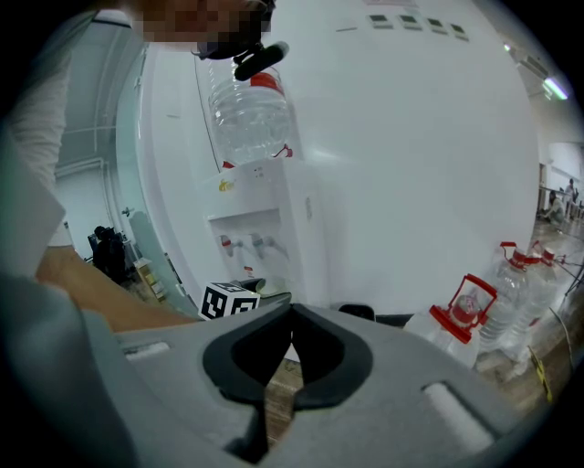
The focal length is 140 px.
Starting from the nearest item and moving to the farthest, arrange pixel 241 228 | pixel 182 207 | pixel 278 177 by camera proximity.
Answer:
pixel 278 177, pixel 241 228, pixel 182 207

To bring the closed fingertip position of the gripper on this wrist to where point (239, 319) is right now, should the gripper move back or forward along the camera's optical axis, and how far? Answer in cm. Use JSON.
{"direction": "back", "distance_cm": 3.1}

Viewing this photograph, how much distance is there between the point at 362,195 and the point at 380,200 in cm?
6.5

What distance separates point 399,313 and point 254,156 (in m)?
0.898

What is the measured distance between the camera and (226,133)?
0.316 meters

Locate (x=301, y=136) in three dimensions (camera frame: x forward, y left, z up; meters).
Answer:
(0.442, -0.031, 0.356)

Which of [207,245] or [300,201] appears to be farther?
[207,245]

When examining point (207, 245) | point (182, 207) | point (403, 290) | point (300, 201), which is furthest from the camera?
point (207, 245)

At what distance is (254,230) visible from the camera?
34.6 cm

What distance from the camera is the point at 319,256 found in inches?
18.59

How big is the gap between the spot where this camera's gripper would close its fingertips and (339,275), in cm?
54.2

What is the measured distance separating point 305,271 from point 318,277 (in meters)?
0.152

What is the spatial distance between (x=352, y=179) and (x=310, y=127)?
0.241 m

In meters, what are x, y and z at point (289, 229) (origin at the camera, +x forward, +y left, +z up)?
(0.273, 0.007, 0.008)

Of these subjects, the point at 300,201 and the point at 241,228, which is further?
the point at 241,228

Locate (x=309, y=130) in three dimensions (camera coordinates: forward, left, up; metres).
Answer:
(0.424, -0.060, 0.372)

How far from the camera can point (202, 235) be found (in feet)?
2.620

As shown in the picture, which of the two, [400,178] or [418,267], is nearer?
[400,178]

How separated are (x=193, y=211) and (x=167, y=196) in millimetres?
182

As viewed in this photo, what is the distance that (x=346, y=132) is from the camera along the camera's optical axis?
0.387 m

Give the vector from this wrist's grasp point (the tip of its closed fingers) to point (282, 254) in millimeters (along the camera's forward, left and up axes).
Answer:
(235, 20, 1)

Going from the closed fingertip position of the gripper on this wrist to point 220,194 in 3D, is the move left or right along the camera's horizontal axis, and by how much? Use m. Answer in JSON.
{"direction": "left", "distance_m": 0.172}

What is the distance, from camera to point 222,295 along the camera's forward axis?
203 mm

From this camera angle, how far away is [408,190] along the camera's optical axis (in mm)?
375

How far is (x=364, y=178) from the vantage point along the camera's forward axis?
1.387ft

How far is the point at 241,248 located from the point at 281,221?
0.632 ft

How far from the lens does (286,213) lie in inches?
10.28
